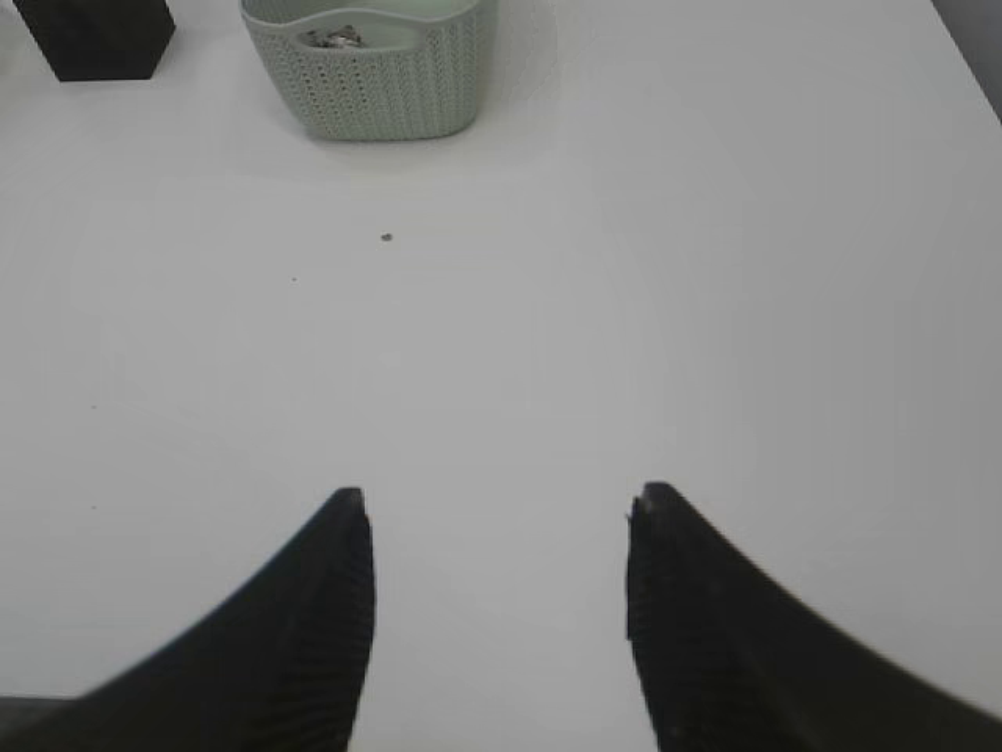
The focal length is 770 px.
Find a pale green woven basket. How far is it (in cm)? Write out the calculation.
Position in the image: (404, 86)
Endpoints: (268, 70), (482, 70)
Apparent size = 482 − 268 = 214 px
Real size ≈ 13.0 cm
Depth = focal length × real size ÷ apparent size = 770 × 13.0 ÷ 214 = 46.8 cm
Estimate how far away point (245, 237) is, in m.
0.468
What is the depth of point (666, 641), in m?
0.099
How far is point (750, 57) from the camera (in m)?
0.547
